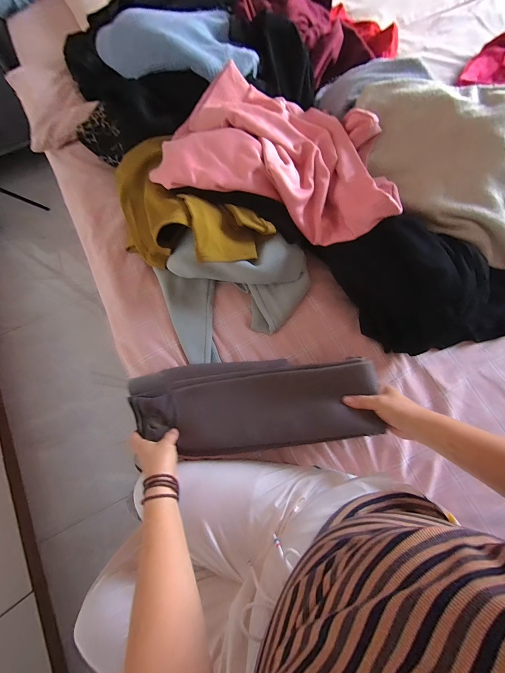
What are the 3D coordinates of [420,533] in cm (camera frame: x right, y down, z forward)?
(13.5, 15.7, 21.7)

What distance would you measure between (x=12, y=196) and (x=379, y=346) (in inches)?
62.79

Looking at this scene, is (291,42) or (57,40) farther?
(57,40)

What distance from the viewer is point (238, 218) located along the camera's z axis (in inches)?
20.29

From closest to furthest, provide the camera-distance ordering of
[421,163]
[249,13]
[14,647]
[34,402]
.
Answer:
[421,163] < [249,13] < [14,647] < [34,402]

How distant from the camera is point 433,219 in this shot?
0.519 m

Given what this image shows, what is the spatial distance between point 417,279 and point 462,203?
163 mm

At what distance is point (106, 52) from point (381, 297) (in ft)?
2.656

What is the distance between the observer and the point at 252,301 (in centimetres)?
60.4

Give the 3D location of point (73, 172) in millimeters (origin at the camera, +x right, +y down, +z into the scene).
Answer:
(-460, -422, 699)

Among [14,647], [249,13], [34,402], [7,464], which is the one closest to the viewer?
[249,13]

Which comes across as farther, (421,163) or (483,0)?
(483,0)

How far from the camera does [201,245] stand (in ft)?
1.613

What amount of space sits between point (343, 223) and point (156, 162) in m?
0.406

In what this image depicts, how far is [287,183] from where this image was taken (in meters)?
0.505

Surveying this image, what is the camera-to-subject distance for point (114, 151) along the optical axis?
64.7 centimetres

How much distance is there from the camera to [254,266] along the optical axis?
0.544m

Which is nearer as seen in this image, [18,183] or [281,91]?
[281,91]

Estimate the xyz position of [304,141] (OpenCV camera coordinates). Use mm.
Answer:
(103, -386, 536)

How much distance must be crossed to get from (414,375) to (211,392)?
16.12 inches

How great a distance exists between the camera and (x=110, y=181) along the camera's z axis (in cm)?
69.5

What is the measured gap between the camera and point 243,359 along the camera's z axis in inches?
22.65

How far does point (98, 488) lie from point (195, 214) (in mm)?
1082
